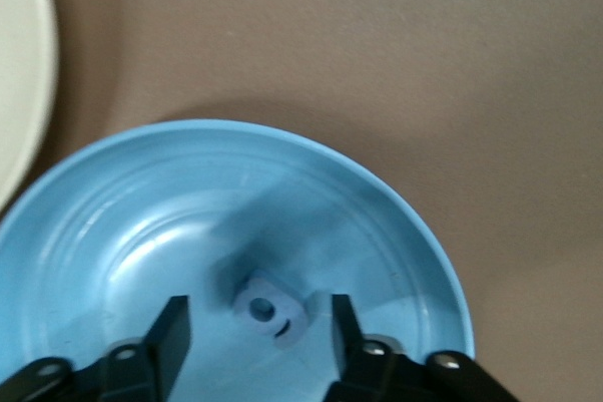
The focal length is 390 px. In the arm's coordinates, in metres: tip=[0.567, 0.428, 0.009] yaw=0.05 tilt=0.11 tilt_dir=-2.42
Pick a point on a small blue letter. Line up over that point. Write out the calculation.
Small blue letter: at (267, 310)
Going straight down, the gripper lands at: (259, 312)
Offset right in the picture ≈ 0.003 m
Offset up in the picture ≈ -0.001 m
Picture right, in the arm's axes = (cos(yaw), sin(yaw)) = (cos(0.05), sin(0.05)) = (0.999, 0.050)
Picture up, in the arm's axes = (-sin(yaw), cos(yaw)) = (-0.050, 0.999)
Move = offset right × picture right + offset up × picture up = 0.003 × (0.999, 0.050) + (-0.001) × (-0.050, 0.999) = (0.003, -0.001) m
New position = tip + move = (0.567, 0.428) + (0.003, -0.001) = (0.570, 0.427) m
Length of the move = √(0.003² + (-0.001)²) = 0.003 m
Lined up before moving (within 0.02 m)? 0.003 < 0.02, so yes
